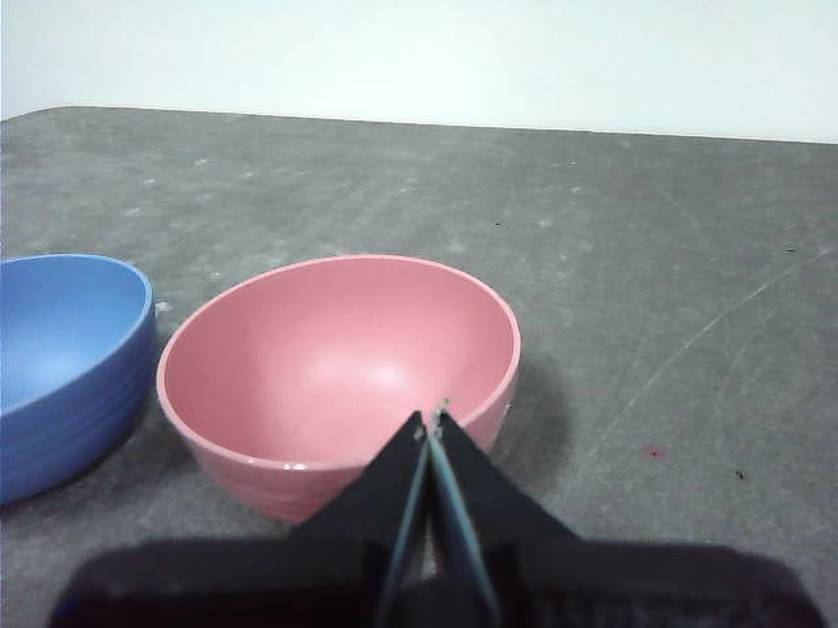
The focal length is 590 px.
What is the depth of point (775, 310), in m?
0.387
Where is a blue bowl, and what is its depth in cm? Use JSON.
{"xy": [66, 361], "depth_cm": 33.4}
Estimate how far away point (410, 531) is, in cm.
9.5
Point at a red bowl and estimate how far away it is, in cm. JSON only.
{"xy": [333, 372], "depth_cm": 31.9}
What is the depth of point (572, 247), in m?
0.475
